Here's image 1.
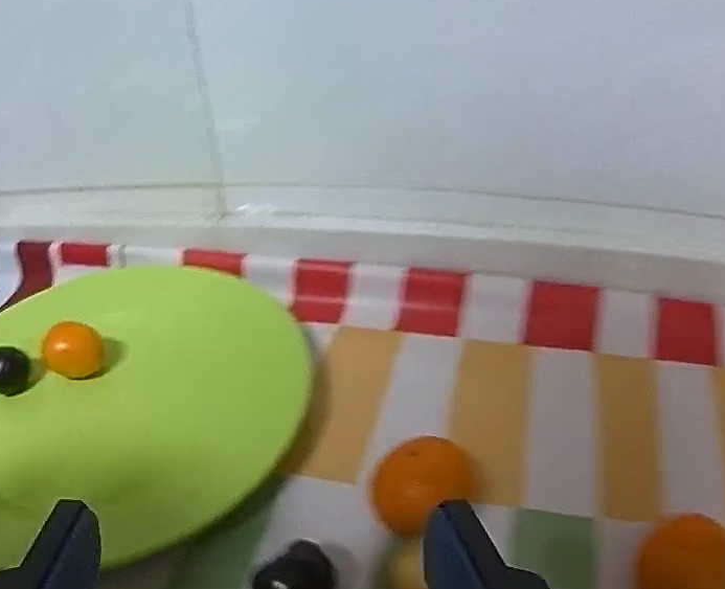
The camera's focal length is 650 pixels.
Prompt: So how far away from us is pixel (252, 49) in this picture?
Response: Looks like 32.8 centimeters.

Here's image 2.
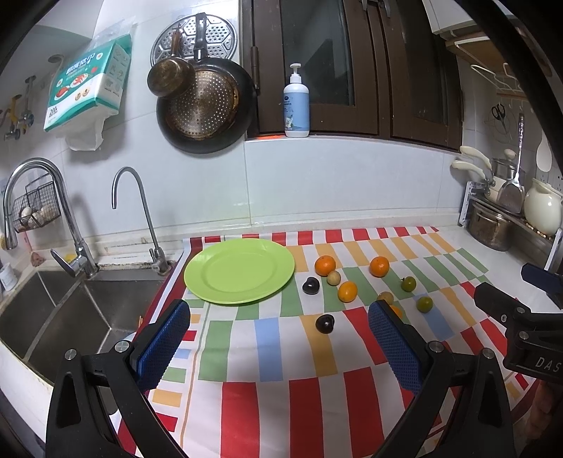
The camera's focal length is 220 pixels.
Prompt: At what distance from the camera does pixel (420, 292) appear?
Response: Approximately 33.0 centimeters.

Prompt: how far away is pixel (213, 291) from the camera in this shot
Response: It's 35.8 centimeters away.

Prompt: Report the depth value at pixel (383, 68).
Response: It's about 41.9 centimeters away.

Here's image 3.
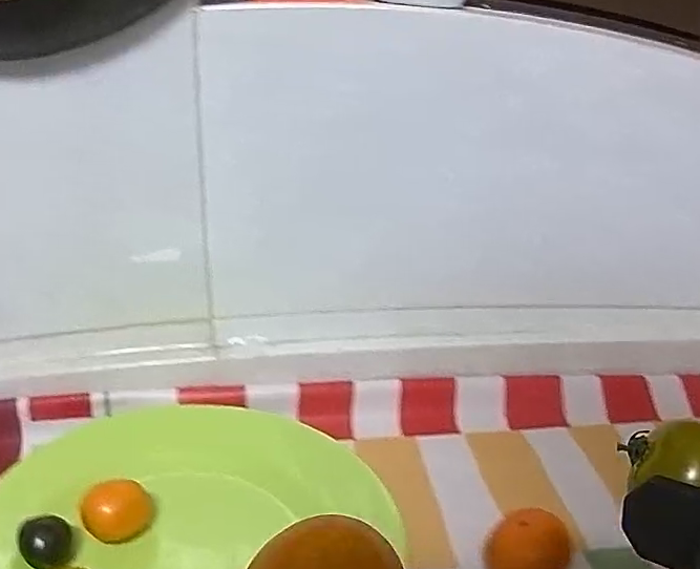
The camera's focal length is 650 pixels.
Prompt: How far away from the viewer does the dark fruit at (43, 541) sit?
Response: 25.4 centimeters or so.

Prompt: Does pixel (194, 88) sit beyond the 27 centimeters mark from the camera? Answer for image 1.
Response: yes

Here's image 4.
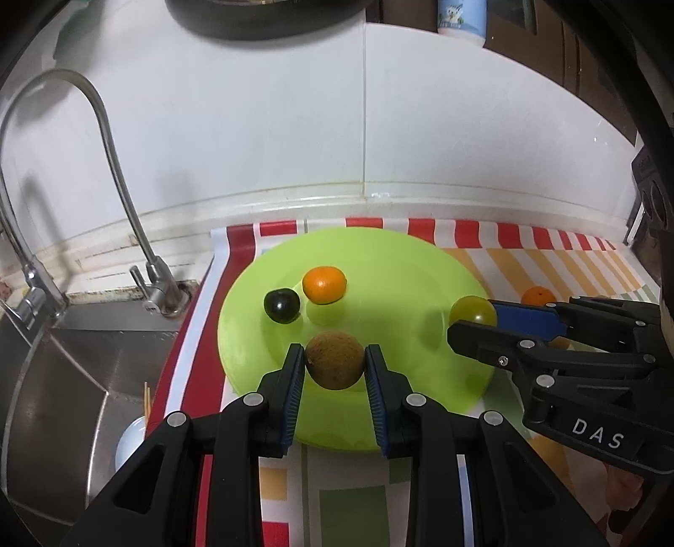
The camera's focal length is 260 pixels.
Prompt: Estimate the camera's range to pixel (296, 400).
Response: Approximately 9.1 centimeters.

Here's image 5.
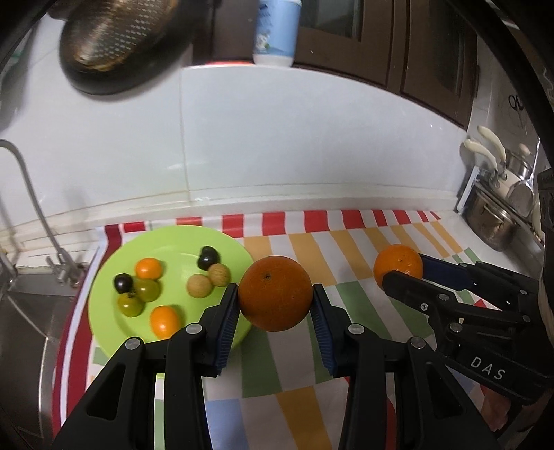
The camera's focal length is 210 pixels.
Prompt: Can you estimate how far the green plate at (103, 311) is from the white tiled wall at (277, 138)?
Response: That's roughly 32.3 centimeters.

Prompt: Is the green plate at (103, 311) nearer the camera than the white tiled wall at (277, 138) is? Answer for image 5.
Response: yes

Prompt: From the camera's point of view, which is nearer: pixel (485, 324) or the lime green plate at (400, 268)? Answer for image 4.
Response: That would be pixel (485, 324).

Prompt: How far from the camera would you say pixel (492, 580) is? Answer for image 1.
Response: That's 8.8 centimeters.

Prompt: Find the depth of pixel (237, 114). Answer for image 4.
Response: Its depth is about 20.5 centimeters.

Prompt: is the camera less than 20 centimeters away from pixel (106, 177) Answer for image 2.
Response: no

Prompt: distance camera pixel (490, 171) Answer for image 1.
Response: Close to 34.4 centimeters.

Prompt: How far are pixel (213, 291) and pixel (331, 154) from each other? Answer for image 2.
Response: Best guess: 39.3 centimeters.

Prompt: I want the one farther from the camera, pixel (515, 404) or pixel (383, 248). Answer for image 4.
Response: Probably pixel (383, 248).

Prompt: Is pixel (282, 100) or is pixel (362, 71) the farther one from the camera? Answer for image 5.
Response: Pixel (362, 71).

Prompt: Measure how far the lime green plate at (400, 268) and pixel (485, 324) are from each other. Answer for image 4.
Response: About 12.4 centimeters apart.

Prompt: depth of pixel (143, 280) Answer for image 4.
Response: It's roughly 18.4 centimeters from the lens.

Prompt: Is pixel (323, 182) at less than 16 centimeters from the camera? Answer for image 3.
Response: no

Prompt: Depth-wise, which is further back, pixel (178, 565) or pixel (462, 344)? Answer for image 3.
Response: Farther: pixel (462, 344)

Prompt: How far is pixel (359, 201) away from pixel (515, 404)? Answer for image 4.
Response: 24.8 centimeters

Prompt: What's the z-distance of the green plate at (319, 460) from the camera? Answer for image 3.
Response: 32.8 centimeters or so.

